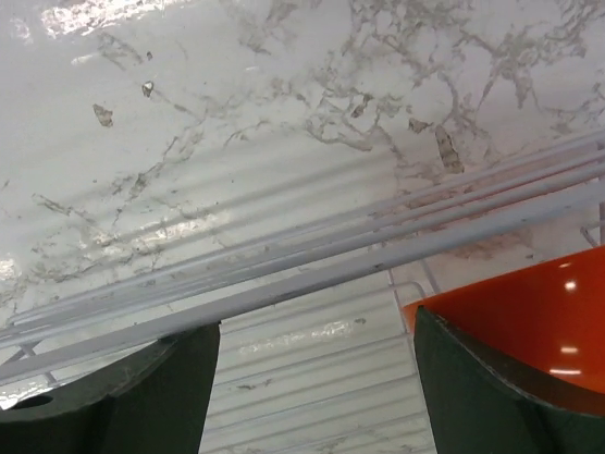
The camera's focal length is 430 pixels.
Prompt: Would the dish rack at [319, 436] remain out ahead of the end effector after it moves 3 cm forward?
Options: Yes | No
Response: No

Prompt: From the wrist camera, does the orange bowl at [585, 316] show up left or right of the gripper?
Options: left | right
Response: right

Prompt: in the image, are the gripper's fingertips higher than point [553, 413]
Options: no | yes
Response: yes

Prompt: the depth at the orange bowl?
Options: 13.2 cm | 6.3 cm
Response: 13.2 cm

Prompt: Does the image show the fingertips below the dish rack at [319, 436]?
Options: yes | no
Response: no

